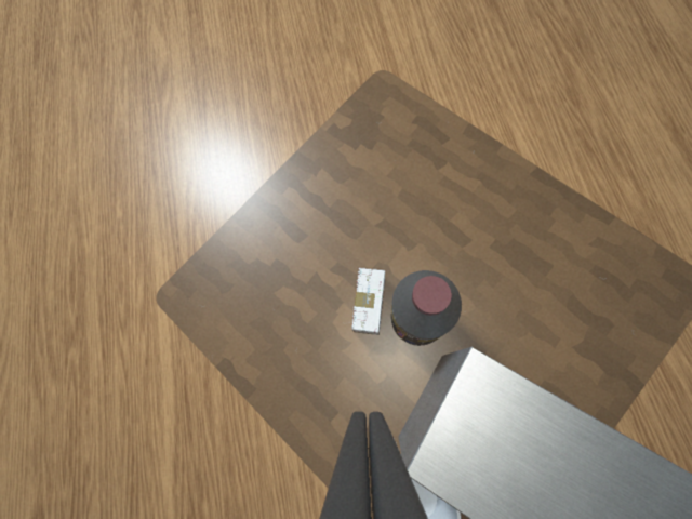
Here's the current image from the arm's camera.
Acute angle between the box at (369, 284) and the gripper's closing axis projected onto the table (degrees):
83 deg
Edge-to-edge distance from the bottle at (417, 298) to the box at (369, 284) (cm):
1.1 cm
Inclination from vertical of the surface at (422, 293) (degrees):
90 deg
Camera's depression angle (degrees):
73 deg
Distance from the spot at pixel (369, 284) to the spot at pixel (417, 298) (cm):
12.0 cm
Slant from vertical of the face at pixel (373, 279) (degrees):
90 deg
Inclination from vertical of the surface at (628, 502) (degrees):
90 deg
